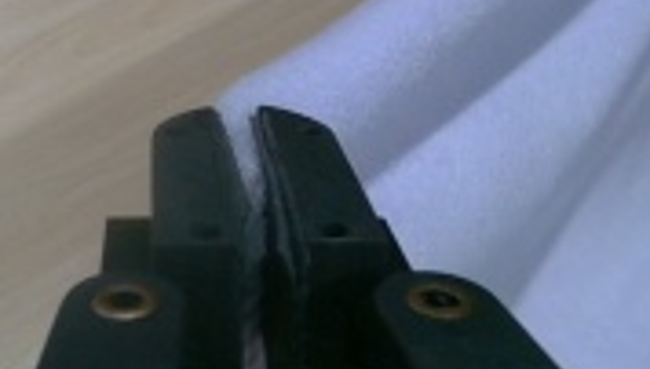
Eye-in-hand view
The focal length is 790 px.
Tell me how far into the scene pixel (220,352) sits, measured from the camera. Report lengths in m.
About 0.079 m from the camera.
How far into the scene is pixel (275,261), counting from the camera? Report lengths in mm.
About 88 mm.
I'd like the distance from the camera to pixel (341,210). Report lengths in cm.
Roughly 8.5 cm from the viewpoint.
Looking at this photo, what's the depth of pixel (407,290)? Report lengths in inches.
2.9 in or so.
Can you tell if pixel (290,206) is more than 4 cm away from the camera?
yes
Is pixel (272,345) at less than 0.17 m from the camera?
yes
